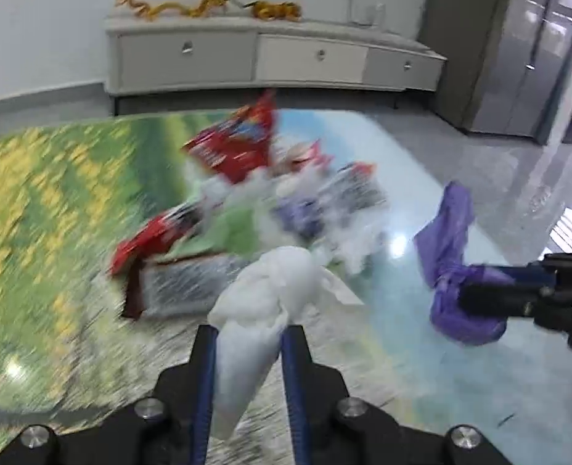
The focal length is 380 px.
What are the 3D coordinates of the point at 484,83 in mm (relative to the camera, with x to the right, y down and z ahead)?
(1121, -819, 1784)

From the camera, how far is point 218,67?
4.908 ft

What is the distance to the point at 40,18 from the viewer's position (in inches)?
48.10

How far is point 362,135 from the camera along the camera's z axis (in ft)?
1.698

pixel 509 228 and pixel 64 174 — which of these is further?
pixel 509 228

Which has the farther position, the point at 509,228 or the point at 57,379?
the point at 509,228

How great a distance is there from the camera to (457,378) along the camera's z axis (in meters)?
0.241

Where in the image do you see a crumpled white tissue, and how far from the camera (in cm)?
(257,309), 12.6 cm

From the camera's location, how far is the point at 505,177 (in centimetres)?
167.8

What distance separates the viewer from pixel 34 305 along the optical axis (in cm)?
22.6

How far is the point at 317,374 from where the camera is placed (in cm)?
9.4

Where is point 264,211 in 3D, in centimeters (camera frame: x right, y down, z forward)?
(-1.5, -1.5, 27.6)

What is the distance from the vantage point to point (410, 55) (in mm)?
1855

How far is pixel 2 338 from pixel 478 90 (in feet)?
7.395

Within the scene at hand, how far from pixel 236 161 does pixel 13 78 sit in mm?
1732

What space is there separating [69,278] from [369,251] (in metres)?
0.241

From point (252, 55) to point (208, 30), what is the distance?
23.7 centimetres

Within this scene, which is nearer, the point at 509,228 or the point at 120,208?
the point at 120,208
